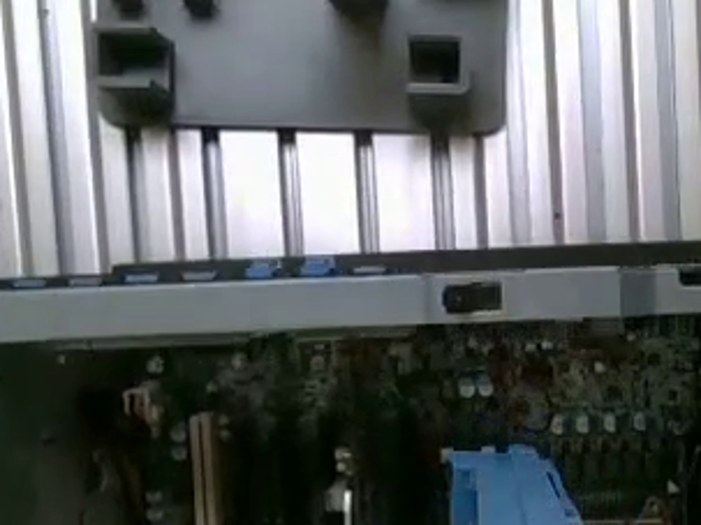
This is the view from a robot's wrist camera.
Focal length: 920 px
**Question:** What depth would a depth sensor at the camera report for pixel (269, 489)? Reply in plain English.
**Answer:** 466 mm.

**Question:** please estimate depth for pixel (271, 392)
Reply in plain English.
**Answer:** Somewhere near 470 mm.

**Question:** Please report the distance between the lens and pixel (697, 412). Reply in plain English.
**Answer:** Maybe 449 mm.

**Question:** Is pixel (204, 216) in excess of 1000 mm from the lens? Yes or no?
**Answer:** no

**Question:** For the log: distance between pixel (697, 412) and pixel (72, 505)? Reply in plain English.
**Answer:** Around 303 mm, point to point.

